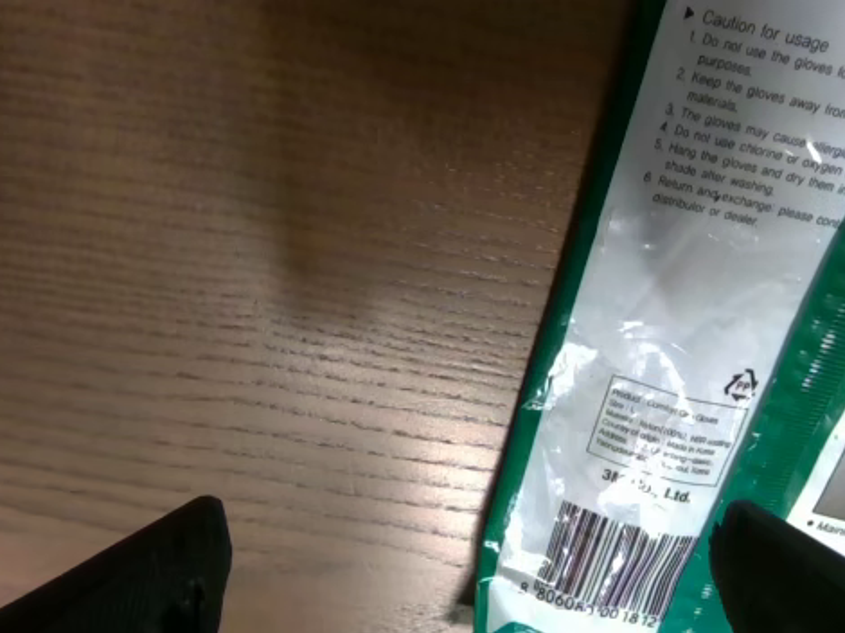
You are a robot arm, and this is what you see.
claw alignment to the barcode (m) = 0.039 right, then 0.051 down
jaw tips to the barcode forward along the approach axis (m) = 0.038
